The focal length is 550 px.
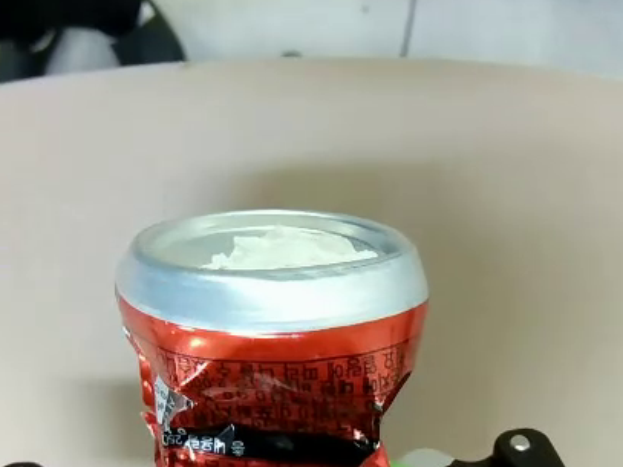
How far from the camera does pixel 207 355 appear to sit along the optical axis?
9.0cm

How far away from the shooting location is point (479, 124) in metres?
0.147

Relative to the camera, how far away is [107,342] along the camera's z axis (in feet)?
0.508

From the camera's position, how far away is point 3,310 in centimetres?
15.3

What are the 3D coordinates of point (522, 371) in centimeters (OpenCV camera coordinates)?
(6.4, 4.0, 15.7)

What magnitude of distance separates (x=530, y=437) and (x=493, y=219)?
62mm

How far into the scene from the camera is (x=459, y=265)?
6.01 inches

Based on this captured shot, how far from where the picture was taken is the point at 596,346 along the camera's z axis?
0.157 meters

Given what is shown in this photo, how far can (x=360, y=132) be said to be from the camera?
14.7cm

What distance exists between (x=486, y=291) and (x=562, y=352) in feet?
0.109

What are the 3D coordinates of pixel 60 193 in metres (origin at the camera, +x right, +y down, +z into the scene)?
(-0.071, -0.012, 0.148)

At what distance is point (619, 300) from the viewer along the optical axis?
0.507 feet

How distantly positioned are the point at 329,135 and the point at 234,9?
0.804 m

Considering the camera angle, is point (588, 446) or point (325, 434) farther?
point (588, 446)

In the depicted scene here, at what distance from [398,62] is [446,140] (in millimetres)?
24

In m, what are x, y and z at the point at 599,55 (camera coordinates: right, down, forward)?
(0.546, -0.342, 0.928)

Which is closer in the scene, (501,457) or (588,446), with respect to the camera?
(501,457)

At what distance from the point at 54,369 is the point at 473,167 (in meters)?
0.137

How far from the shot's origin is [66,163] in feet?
0.481

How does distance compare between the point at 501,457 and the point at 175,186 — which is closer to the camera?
the point at 501,457

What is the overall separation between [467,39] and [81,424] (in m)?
0.922
